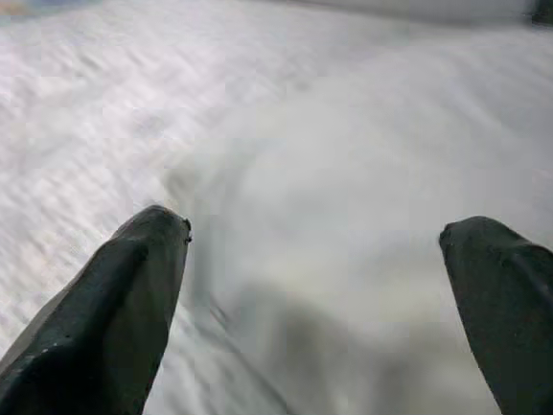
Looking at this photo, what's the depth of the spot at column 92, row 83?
approximately 614 mm
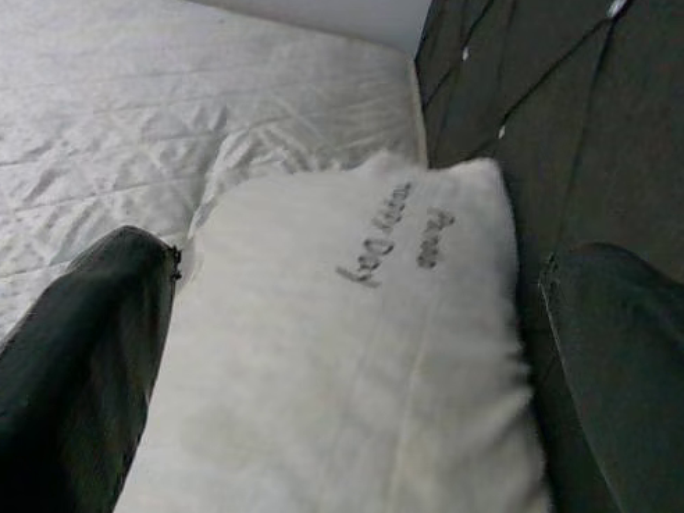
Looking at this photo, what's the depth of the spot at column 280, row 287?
approximately 392 mm
